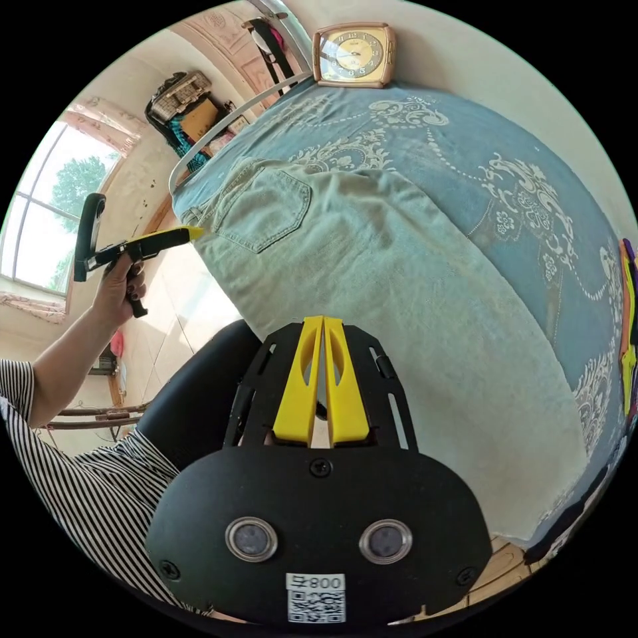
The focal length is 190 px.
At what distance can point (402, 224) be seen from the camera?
23.6 centimetres

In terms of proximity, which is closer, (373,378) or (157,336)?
(373,378)

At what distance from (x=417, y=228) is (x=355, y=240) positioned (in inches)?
3.72

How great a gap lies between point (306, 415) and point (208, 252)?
398mm

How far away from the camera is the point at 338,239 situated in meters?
0.273

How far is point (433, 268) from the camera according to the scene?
8.68 inches

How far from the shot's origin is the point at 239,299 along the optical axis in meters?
0.293

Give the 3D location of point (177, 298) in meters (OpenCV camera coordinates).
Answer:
(-1.282, -0.233, 1.358)

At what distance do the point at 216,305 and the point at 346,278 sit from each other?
1209 mm

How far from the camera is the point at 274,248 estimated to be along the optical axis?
0.989 ft

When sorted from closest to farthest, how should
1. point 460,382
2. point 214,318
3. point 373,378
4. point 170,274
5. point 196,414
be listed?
point 373,378 < point 460,382 < point 196,414 < point 214,318 < point 170,274

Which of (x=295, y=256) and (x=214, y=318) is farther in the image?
(x=214, y=318)

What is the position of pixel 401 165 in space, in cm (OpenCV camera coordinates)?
(15.8, -31.6, 27.2)

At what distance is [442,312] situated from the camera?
0.696 ft

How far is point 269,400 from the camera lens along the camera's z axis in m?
0.069

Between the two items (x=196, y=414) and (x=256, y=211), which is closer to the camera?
(x=196, y=414)

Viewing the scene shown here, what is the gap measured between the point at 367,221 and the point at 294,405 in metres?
0.278

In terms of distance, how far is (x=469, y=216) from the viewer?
0.224 metres

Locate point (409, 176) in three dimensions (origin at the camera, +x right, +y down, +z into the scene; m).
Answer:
(0.164, -0.281, 0.265)

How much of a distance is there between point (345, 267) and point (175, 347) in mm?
1637

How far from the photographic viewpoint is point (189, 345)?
1.212 metres

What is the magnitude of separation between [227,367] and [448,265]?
0.373 meters

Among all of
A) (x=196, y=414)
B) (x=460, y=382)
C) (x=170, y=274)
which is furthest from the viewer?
(x=170, y=274)
